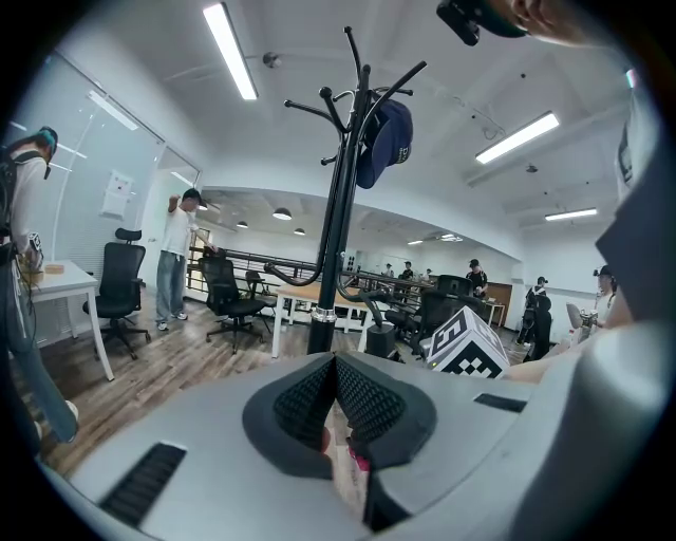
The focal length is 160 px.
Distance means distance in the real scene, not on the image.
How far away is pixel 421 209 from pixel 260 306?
3.206 meters

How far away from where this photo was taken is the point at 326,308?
30.9cm

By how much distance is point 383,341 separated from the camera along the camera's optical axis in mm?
186

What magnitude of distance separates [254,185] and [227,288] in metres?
1.885

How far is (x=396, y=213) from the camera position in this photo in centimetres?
277.0

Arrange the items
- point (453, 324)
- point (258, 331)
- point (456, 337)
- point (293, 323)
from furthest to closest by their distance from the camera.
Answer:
point (293, 323) → point (258, 331) → point (453, 324) → point (456, 337)

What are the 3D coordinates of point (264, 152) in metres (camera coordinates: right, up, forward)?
(-1.301, 2.085, 2.287)

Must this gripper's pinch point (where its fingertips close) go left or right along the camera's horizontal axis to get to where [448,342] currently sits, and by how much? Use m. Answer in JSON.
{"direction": "right", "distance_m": 0.107}

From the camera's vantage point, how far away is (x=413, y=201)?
2.743 meters

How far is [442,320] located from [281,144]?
3.392 metres

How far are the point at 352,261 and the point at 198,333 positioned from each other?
3680 millimetres

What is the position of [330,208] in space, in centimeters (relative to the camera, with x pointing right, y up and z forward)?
(-1.7, 12.5, 30.8)

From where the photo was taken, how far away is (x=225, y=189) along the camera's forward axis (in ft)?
8.099

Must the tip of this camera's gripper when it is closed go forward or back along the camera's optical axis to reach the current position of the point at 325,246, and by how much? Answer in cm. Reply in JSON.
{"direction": "forward", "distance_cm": 20.1}

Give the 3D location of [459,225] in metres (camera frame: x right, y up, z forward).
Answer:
(2.685, 0.994, 2.949)

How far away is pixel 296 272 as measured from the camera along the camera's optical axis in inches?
100.82

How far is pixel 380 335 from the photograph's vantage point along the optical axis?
187 millimetres

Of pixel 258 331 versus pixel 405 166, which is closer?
pixel 258 331

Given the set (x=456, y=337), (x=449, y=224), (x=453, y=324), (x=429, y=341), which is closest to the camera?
(x=456, y=337)

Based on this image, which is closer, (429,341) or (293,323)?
(429,341)

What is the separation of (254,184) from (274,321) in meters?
2.397

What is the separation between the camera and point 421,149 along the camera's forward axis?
2.300 m

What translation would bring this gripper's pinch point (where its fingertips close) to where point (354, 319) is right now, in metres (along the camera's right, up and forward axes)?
(0.281, -0.835, 2.681)

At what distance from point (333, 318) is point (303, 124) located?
3.150 m

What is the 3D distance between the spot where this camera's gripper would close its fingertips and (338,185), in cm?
29.7

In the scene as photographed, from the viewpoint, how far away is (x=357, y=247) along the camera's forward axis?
4.262 metres

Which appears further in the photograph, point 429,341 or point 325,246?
point 325,246
